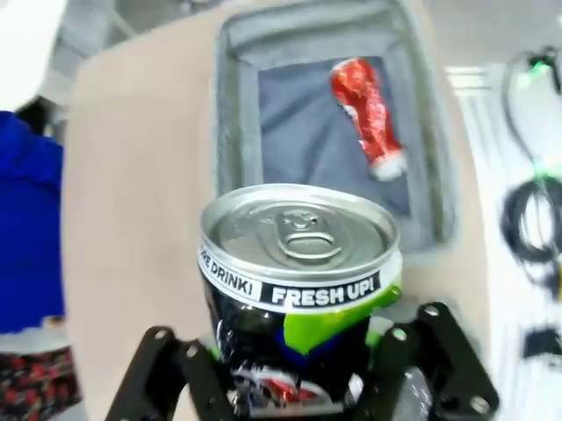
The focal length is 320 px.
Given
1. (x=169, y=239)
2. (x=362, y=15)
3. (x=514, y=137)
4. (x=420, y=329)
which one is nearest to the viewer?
(x=420, y=329)

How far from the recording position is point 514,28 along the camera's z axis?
0.566 metres

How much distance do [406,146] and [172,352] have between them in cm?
32.1

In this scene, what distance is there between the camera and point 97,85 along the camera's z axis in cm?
45.5

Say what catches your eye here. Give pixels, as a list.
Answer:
- dark can (301, 264)

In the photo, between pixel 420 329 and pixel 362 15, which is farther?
pixel 362 15

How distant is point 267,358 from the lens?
0.096m

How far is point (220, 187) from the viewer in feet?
0.991

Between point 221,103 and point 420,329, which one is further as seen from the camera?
point 221,103

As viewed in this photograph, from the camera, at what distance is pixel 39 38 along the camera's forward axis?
548 millimetres

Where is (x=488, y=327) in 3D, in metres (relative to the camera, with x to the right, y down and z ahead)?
(0.247, 0.134, 0.306)

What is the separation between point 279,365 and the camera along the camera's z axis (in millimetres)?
96

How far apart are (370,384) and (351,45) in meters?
0.385

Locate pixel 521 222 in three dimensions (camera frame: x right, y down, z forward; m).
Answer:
(0.389, 0.011, 0.413)

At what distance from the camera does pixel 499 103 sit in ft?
1.461

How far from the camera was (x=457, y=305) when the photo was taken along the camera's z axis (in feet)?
1.027

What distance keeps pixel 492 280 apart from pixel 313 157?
1.175 ft

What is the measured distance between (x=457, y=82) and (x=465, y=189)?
0.873ft
